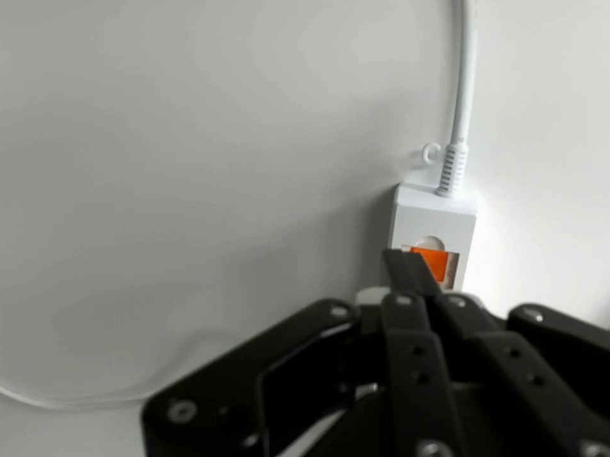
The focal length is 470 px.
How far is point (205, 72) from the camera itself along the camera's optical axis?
1.023ft

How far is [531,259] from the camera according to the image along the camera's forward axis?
0.299 m

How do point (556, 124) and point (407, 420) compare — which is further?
point (556, 124)

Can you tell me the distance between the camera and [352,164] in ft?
1.010

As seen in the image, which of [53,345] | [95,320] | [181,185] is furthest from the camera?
[53,345]

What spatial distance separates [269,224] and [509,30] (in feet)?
0.643

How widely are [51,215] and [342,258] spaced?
24.8 cm

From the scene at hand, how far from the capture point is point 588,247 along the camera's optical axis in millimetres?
287

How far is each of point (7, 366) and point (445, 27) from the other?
0.515m

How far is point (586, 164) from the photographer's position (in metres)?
0.270

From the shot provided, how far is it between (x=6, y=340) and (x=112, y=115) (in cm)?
28.3

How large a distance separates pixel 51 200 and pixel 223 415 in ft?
1.195

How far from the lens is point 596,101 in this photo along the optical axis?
0.841 feet

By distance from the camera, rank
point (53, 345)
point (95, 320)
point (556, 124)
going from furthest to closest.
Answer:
point (53, 345) → point (95, 320) → point (556, 124)

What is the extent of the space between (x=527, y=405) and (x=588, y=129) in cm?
23.7

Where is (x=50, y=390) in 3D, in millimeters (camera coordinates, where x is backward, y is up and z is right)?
(-485, -165, -259)

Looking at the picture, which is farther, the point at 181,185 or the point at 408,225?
the point at 181,185

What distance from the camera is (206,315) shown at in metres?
0.392

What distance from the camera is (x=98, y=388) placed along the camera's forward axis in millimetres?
463

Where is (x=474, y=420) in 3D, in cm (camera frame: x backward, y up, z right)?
(-8.6, -3.6, 3.2)

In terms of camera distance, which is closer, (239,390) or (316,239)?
(239,390)

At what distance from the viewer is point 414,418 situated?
0.246 feet

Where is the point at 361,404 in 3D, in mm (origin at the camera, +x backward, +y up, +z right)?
(-90, -34, 11)
